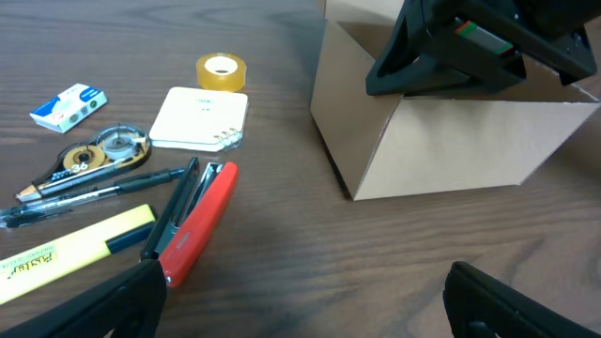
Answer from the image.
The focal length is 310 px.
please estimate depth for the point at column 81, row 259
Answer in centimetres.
The depth of the point at column 81, row 259 is 19 cm.
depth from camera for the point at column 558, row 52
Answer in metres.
The distance from the camera to the point at column 558, row 52 is 0.12 m.
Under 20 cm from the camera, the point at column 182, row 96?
no
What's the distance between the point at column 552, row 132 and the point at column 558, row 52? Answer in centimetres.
The point at column 558, row 52 lies at a distance from the point at column 552, row 132 of about 16 cm.
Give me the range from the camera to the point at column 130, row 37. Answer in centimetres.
The point at column 130, row 37 sits 39 cm from the camera.
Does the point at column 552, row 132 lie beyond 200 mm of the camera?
yes
